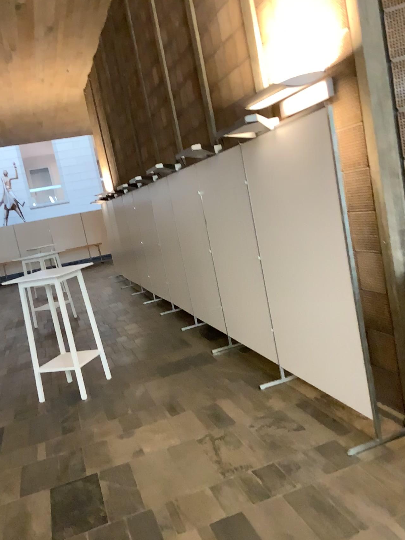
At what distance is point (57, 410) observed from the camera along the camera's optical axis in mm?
4446

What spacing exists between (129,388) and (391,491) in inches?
105

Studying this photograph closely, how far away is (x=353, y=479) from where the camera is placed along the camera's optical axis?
8.63 feet

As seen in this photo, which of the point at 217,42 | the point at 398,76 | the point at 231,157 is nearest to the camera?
the point at 398,76

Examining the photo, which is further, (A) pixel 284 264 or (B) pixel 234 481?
(A) pixel 284 264

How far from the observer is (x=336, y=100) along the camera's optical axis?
294 cm

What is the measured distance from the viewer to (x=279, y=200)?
3384 millimetres

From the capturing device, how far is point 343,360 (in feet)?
10.1

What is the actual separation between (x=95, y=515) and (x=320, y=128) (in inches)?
98.5

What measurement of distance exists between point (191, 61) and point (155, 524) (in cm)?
410

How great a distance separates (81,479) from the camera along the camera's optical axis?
3184 mm

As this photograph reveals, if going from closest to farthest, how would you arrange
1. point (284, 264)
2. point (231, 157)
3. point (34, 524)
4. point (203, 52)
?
point (34, 524) < point (284, 264) < point (231, 157) < point (203, 52)

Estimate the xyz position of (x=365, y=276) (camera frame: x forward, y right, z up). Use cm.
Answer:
(309, 101, -4)

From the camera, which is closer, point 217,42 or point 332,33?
point 332,33

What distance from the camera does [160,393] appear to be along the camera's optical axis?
4.39 metres

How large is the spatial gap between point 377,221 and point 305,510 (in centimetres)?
159

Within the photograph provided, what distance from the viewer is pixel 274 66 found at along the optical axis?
3462mm

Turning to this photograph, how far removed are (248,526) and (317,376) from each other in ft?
4.32

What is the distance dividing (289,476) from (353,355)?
0.78 metres

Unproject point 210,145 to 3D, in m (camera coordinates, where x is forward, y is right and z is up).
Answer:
(4.18, 0.07, 1.04)

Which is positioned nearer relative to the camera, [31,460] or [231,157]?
[31,460]

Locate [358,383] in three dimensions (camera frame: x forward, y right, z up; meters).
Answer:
(2.98, 0.93, -0.68)

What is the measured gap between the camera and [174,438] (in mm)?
3479
